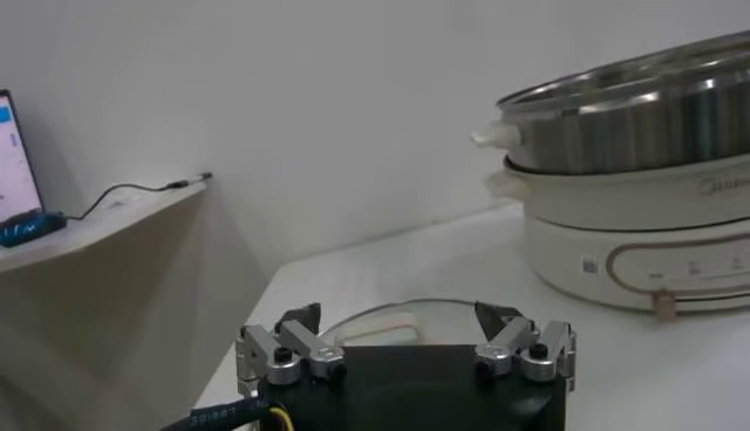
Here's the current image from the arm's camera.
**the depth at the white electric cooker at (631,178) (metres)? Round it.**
Its depth is about 0.32 m.

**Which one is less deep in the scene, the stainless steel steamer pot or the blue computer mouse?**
The stainless steel steamer pot, it seems.

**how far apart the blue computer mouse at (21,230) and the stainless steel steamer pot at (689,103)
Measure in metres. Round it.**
That's roughly 0.78 m.

